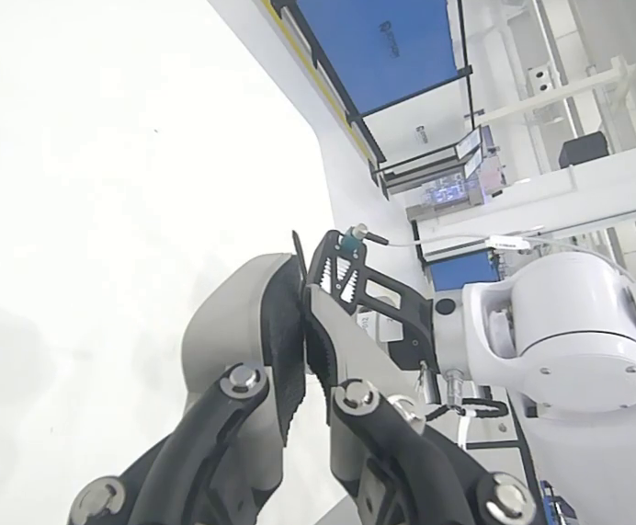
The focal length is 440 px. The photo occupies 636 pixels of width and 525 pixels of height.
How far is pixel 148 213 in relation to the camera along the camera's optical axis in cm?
33.6

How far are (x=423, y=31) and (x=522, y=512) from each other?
351.5 cm

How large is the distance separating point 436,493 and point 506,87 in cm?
669.5

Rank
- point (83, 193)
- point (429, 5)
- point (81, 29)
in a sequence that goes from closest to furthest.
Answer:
point (83, 193) → point (81, 29) → point (429, 5)

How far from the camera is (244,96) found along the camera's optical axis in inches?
22.19

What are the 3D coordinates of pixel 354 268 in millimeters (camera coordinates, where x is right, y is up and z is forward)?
(31, -6, 352)

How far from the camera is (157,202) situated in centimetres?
35.0

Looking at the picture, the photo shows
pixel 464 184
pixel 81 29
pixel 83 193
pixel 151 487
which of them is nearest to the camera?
pixel 151 487

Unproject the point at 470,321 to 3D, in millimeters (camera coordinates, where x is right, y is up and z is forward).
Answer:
(123, -48, 333)

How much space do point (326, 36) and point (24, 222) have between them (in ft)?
10.746

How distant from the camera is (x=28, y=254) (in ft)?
0.770

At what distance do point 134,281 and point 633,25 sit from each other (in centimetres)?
744.8

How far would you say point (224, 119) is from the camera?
0.498 m

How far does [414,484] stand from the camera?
82 mm

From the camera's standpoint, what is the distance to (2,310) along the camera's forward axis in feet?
0.697

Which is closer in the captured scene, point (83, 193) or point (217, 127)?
point (83, 193)

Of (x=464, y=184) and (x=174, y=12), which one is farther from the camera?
(x=464, y=184)

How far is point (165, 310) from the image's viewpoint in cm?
32.4

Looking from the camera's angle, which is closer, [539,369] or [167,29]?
[539,369]

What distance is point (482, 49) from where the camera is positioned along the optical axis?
574.0 cm

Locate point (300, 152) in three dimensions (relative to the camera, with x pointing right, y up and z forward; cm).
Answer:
(-2.9, 18.5, 70.9)

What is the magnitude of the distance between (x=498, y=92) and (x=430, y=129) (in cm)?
192.6

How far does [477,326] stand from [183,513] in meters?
0.299
